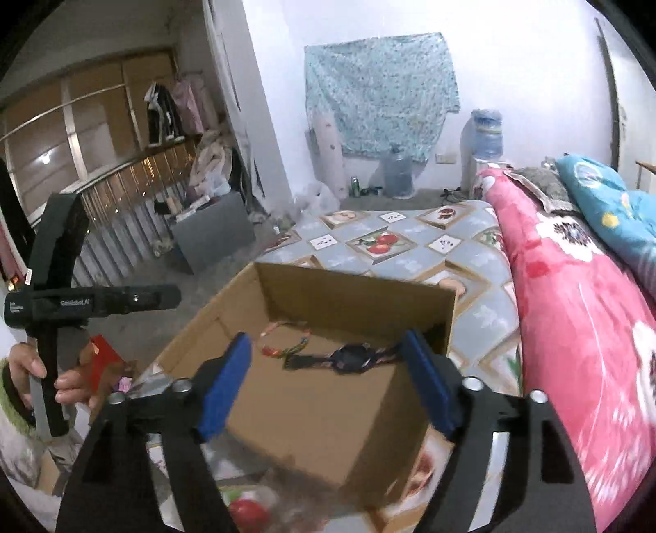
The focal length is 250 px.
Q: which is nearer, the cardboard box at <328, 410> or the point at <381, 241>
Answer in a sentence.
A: It looks like the cardboard box is nearer.
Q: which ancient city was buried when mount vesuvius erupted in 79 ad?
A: pompeii was buried by that eruption, along with nearby herculaneum.
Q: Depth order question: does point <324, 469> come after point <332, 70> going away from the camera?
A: no
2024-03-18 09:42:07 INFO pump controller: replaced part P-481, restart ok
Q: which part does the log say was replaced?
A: part P-481
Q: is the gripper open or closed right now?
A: it's open, with a wide gap between the two fingers.
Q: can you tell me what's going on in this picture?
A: a gripper with blue-padded fingers is held over an open cardboard box with a beaded bracelet and a black watch-like band in it, in a room with a pink bed and a patterned floor covering or tablecloth.
